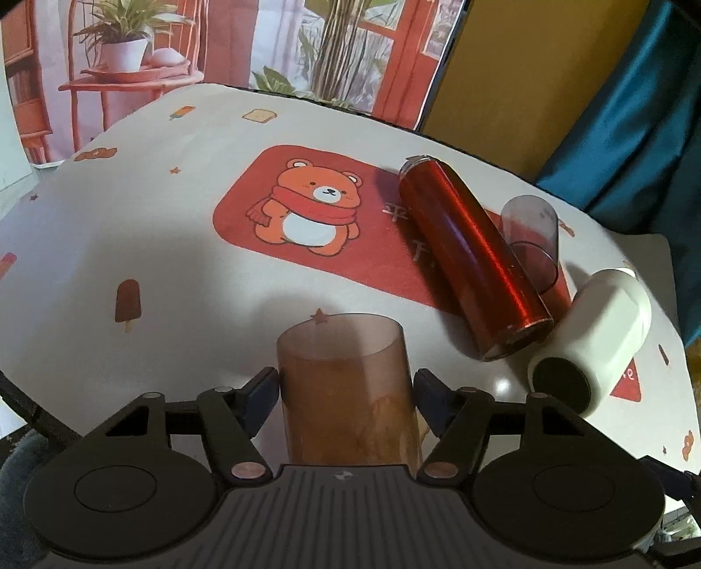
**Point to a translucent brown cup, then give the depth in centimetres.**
(347, 386), 11.6 centimeters

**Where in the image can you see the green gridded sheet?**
I can't answer that: there isn't a green gridded sheet in the photo.

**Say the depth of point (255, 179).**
Looks like 29.0 centimeters.

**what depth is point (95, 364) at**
Point (95, 364) sits about 15.8 centimeters away.

